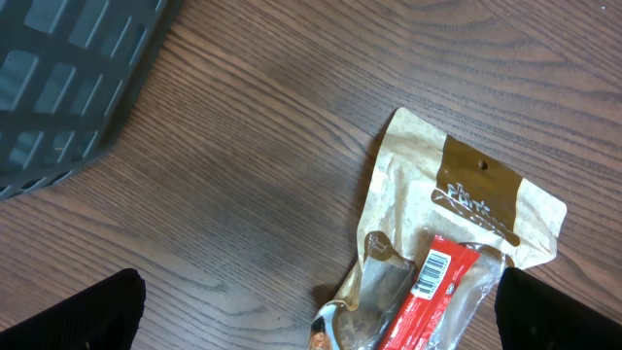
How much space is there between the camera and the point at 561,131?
24.1 cm

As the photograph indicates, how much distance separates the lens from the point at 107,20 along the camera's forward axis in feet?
0.511

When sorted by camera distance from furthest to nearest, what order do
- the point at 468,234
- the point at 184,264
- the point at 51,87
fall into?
the point at 184,264 → the point at 468,234 → the point at 51,87

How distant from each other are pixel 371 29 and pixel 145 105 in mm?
184

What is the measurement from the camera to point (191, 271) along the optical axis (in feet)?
0.846

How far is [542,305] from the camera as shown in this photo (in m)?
0.072

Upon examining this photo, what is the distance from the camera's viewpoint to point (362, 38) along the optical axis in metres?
0.238

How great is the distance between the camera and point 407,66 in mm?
239

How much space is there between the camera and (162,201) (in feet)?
0.830

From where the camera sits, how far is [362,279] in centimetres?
24.2

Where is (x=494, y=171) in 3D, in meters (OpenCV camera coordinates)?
(0.139, -0.003, 0.239)

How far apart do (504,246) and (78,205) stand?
0.324 meters

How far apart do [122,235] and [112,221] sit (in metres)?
0.015

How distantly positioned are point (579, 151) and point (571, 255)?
8.3 centimetres

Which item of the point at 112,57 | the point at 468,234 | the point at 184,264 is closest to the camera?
the point at 112,57

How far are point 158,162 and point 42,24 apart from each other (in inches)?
5.40

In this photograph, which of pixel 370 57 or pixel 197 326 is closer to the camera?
pixel 370 57

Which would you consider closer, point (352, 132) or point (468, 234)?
point (468, 234)

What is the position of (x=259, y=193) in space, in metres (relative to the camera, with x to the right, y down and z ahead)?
(-0.041, 0.014, 0.250)

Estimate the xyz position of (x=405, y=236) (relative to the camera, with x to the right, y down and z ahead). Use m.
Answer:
(0.066, 0.043, 0.221)

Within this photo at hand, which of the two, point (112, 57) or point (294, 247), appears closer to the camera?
point (112, 57)

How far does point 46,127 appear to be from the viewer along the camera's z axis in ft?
0.509

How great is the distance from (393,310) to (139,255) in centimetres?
20.4
